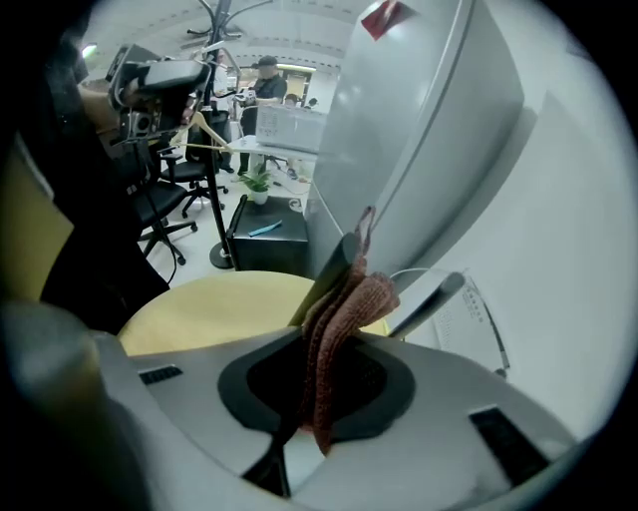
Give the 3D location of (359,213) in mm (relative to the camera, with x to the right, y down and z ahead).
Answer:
(112, -111, 410)

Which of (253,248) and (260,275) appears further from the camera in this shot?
(253,248)

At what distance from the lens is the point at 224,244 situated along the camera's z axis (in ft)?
3.234

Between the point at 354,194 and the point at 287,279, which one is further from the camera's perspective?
the point at 354,194

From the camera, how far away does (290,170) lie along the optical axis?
2410 mm

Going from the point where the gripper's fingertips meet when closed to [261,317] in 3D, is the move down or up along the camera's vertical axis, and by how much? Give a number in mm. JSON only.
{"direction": "down", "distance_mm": 57}

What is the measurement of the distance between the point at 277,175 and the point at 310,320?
8.598 ft

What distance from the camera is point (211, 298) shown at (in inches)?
8.75

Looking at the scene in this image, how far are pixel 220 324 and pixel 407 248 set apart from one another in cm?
68.4

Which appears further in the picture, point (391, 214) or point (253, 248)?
point (253, 248)

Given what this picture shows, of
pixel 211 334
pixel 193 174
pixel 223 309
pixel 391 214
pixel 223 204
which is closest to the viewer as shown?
pixel 211 334

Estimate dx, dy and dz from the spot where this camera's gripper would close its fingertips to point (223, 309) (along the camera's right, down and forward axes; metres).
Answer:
(-0.154, 0.044, 0.112)

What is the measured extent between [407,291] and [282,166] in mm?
2835

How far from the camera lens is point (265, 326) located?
8.76 inches

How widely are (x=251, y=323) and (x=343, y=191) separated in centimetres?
45.1

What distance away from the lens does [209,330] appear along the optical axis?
0.190m

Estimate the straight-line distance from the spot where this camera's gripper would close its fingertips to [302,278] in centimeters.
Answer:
19.7

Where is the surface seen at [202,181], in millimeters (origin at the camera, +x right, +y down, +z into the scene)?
(-1431, -869, 1461)

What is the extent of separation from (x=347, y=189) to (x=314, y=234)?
315 mm

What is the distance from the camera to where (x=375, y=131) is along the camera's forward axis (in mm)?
306

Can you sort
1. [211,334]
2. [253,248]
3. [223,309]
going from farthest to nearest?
1. [253,248]
2. [223,309]
3. [211,334]

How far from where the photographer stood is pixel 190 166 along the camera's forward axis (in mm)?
1110

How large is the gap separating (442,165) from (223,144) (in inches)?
30.09

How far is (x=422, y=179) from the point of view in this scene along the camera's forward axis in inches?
12.87

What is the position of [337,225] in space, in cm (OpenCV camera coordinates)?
(6.2, -9.6, 52.3)

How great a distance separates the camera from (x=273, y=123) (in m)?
0.669

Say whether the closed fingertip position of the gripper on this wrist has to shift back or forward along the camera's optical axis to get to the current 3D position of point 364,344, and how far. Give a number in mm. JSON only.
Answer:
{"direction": "back", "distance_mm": 32}
